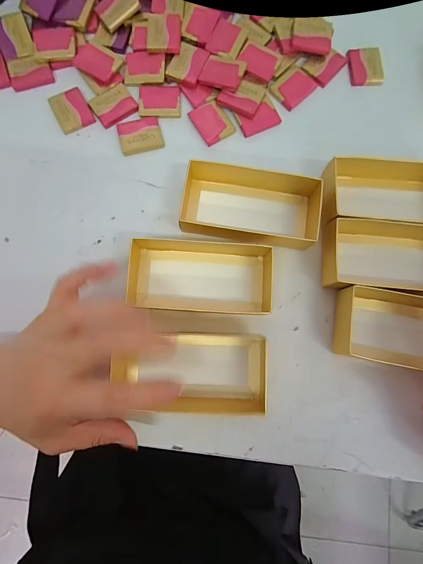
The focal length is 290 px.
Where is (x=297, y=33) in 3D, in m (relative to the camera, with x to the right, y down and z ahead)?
(0.084, -0.243, 0.283)

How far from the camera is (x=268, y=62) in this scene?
0.284 m

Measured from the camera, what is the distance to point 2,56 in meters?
0.282

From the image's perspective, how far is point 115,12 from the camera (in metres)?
0.284

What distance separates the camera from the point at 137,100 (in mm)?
281

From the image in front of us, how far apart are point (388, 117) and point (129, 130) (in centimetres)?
25.7

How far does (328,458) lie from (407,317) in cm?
14.0

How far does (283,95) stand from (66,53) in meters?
0.215

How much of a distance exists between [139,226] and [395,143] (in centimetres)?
26.1

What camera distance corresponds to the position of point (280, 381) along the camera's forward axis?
0.247 m

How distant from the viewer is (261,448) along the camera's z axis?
0.238 m

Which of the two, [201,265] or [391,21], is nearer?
[201,265]

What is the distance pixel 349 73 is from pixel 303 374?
0.302 m

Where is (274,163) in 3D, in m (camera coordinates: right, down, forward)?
(0.061, -0.115, 0.280)

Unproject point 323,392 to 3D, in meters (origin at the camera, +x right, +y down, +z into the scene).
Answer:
(0.095, 0.094, 0.247)

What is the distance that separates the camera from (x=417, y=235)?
0.267 metres

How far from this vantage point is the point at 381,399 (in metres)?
0.249

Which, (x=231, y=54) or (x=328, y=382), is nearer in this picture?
(x=328, y=382)

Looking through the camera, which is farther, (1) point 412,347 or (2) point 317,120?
(2) point 317,120

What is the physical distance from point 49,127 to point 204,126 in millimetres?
147

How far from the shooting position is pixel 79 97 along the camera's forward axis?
0.915 feet
